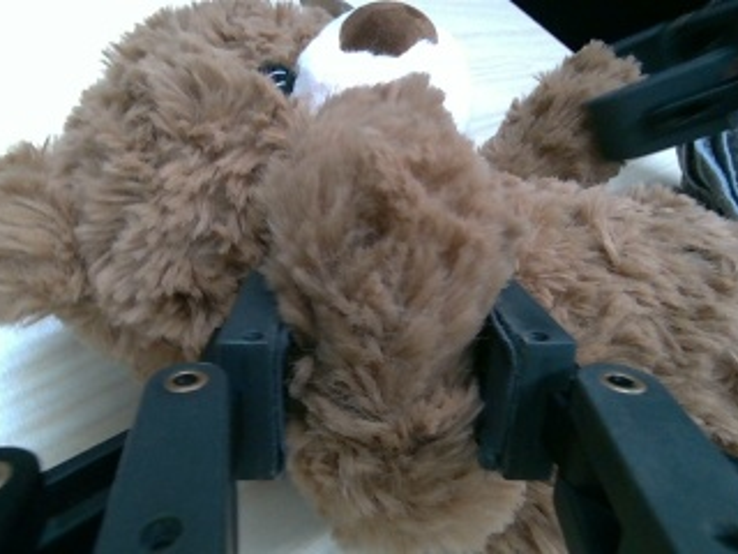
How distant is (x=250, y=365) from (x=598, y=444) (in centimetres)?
4.7

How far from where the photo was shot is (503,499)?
0.290 ft

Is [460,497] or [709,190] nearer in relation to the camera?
[460,497]

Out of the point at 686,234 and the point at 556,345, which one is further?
the point at 686,234

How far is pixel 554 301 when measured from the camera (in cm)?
10.9

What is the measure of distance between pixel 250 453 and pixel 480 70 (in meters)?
0.393

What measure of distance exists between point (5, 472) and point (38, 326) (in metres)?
0.134

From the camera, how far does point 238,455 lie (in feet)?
0.242

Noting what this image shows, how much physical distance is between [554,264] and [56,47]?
269 mm

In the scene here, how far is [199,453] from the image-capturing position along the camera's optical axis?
55 millimetres

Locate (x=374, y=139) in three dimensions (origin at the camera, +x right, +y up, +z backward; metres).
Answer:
(0.001, 0.021, -0.078)

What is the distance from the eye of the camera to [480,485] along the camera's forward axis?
87mm

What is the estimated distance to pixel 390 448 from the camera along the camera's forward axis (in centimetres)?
8.3

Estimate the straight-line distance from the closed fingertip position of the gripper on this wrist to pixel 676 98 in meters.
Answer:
0.124

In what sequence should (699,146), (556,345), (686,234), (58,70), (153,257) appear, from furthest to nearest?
(699,146) > (58,70) > (686,234) > (153,257) > (556,345)

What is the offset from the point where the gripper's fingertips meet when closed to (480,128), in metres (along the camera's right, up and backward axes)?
(0.074, 0.108, -0.235)

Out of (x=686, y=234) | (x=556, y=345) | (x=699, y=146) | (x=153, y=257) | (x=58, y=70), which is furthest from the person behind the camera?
(x=699, y=146)

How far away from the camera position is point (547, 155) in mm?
196

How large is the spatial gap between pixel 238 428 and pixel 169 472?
0.022m

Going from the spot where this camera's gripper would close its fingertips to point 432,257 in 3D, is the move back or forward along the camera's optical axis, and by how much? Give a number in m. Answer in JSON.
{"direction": "back", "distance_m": 0.035}

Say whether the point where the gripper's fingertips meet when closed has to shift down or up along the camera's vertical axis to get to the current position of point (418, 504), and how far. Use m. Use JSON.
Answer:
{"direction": "down", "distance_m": 0.032}

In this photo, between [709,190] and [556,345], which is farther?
[709,190]

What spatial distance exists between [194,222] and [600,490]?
8.0 cm

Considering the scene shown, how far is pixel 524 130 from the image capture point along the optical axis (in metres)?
0.201

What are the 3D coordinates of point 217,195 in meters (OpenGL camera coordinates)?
(-0.030, 0.016, -0.097)

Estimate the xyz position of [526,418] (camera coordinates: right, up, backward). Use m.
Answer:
(0.023, -0.021, -0.077)

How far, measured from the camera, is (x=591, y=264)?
0.374 ft
